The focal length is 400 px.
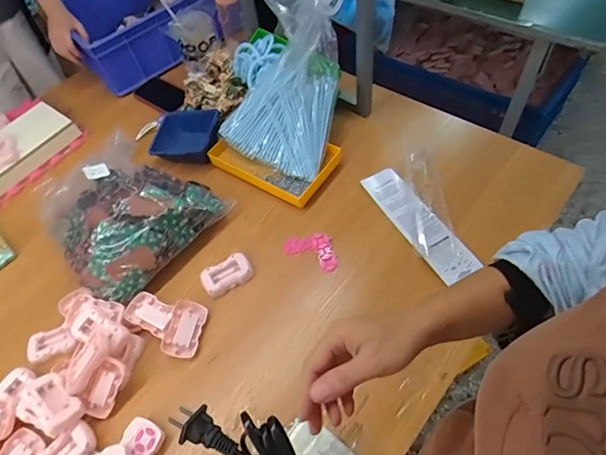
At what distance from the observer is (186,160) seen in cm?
86.6

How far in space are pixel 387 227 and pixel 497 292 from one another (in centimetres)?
37.8

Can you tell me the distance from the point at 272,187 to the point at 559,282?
52.7cm

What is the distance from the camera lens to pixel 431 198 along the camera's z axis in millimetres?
751

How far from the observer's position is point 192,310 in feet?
2.190

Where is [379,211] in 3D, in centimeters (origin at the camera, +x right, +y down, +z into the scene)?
(14.5, -3.1, 75.6)

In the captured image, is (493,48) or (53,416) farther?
(493,48)

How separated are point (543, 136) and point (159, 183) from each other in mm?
1775

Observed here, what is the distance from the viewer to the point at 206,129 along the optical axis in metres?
0.898

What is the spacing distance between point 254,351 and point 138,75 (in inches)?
30.23

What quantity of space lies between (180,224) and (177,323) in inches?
6.79

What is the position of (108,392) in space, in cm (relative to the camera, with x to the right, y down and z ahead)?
(-29.1, 24.7, 60.0)

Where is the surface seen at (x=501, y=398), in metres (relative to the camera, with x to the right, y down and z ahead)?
(0.118, 0.102, 0.239)

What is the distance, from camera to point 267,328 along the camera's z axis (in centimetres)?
66.5

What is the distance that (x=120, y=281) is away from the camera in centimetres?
67.2

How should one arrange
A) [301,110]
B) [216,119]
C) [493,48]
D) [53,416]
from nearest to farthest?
[53,416], [301,110], [216,119], [493,48]

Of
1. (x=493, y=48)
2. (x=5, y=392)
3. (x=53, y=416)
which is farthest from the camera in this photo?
(x=493, y=48)

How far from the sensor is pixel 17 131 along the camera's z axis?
0.896 metres

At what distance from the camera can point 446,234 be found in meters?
0.701

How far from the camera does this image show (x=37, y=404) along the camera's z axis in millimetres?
561

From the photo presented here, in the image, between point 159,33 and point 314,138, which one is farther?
point 159,33

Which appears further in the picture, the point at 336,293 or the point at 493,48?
the point at 493,48

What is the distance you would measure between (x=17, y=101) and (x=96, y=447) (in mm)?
1287
